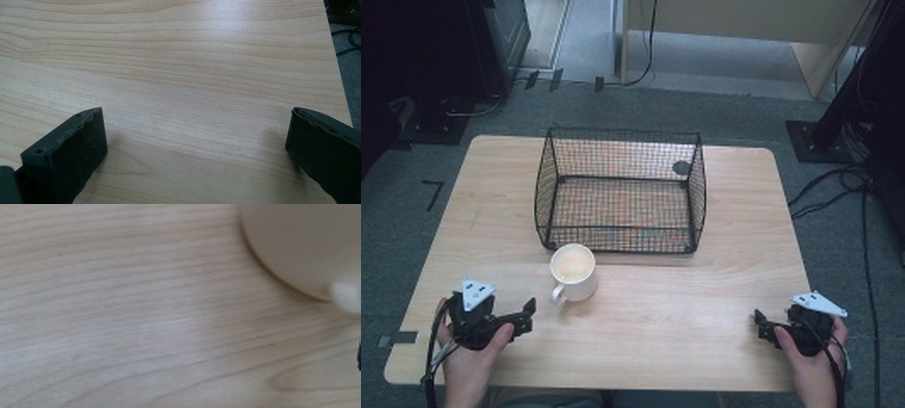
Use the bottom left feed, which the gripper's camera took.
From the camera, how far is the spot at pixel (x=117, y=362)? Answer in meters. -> 0.151 meters.
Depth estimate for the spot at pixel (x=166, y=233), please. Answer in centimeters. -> 18.5 centimeters.
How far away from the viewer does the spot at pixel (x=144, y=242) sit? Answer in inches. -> 7.1 inches.
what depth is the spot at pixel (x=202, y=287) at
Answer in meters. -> 0.175 meters.
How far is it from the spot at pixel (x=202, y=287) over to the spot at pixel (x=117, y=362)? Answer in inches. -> 2.0 inches.
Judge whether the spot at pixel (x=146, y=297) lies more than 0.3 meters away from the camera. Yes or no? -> No.
